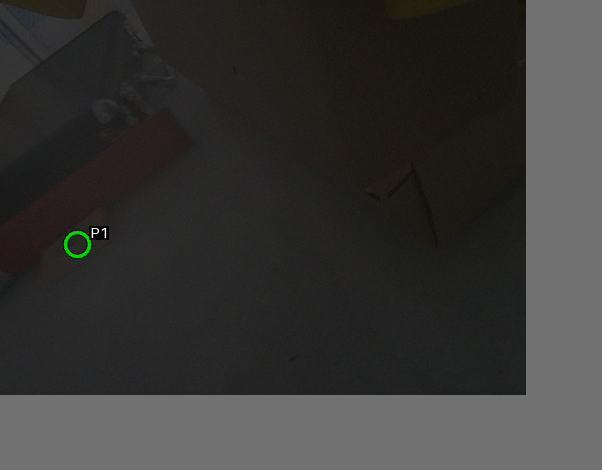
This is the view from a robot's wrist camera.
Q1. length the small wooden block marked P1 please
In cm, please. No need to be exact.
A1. 7 cm

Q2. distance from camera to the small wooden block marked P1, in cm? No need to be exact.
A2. 30 cm

